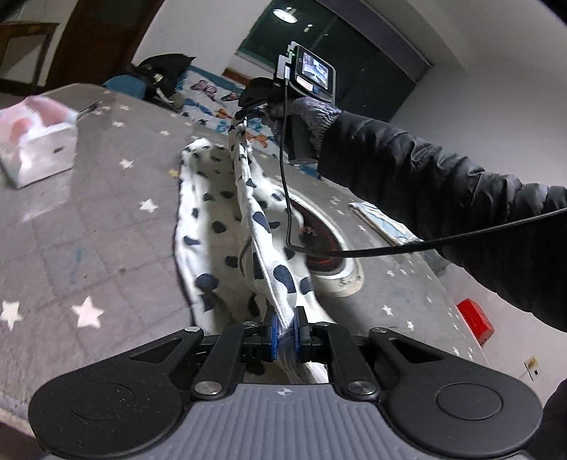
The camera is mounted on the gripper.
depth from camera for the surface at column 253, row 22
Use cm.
153.0
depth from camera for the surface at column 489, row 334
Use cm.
134.6
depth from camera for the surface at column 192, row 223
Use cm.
30.3
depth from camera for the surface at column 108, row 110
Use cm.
42.1
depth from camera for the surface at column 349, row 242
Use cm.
57.2
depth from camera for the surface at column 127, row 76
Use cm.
109.3
